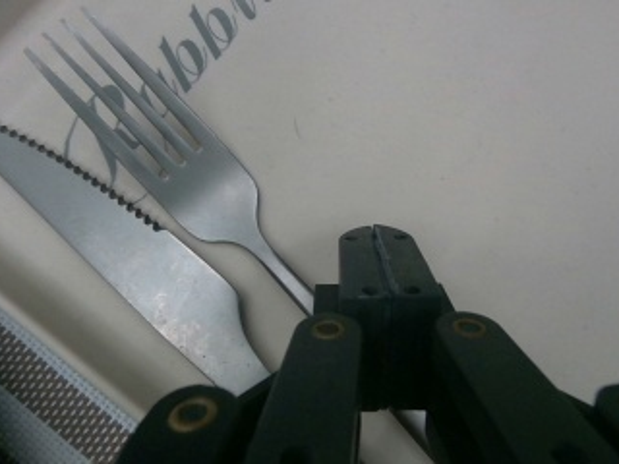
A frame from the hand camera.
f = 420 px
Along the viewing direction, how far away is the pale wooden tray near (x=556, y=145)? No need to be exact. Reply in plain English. The camera is 118 mm from the pale wooden tray near (x=556, y=145).
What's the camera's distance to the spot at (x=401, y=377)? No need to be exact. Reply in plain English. About 77 mm from the camera.
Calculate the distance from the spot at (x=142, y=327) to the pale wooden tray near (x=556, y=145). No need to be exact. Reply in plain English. About 127 mm apart.
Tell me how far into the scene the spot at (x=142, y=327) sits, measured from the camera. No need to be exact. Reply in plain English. I'd say 114 mm.
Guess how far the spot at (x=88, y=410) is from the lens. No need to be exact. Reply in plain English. That's 114 mm.
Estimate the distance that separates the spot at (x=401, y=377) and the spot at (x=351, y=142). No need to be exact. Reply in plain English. Around 69 mm.
